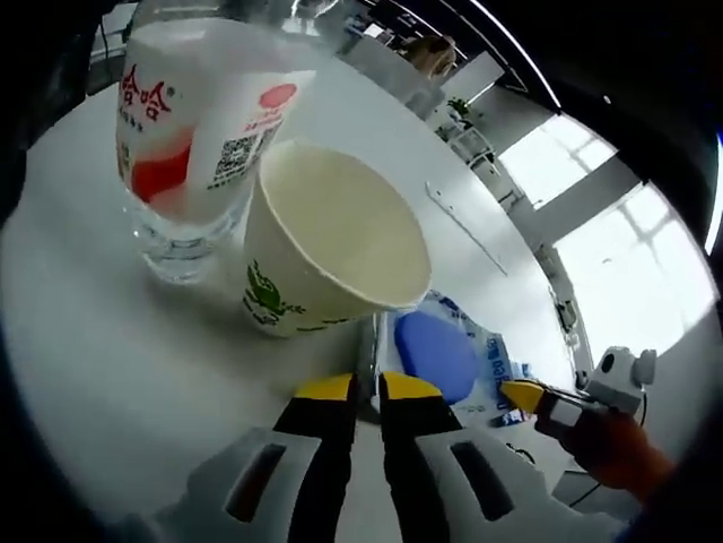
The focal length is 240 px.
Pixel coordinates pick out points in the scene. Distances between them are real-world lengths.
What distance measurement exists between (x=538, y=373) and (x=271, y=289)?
566 millimetres

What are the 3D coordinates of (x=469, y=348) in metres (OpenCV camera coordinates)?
(0.099, 0.078, 0.213)

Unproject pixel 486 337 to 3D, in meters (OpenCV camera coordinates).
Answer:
(0.135, 0.078, 0.244)

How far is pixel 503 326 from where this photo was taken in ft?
1.10

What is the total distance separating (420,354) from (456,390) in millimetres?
54

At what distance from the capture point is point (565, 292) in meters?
1.96

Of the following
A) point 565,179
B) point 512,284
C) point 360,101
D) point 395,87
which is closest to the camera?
point 360,101

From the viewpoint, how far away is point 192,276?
9.6 cm

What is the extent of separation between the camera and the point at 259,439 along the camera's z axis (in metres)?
0.05

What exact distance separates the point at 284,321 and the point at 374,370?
64 mm

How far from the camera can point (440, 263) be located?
0.28 metres

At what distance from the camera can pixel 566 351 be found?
916mm

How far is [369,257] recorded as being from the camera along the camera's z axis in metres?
0.11

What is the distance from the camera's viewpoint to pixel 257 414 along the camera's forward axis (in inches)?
3.63

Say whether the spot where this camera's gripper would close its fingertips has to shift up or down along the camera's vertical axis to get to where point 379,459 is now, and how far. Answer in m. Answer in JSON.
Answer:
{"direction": "down", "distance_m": 0.070}

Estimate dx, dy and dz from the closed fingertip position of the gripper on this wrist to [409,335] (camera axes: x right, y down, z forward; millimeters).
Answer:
(32, -3, 43)

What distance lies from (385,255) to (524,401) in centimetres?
20.5

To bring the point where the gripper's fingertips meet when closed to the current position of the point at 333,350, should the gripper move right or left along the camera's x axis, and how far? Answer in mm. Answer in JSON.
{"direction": "left", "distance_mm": 19}

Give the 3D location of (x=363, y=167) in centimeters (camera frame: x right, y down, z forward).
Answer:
(-0.2, -4.4, 9.7)

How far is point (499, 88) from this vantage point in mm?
4358

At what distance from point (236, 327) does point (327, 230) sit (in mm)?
68

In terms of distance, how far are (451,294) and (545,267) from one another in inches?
101.19

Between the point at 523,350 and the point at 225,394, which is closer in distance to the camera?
the point at 225,394

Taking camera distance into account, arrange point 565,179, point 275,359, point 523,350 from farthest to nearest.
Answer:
1. point 565,179
2. point 523,350
3. point 275,359

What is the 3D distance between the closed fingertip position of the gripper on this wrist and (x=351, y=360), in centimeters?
2.2

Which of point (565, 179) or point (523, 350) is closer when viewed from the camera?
point (523, 350)

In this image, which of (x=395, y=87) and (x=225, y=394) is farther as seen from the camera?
(x=395, y=87)
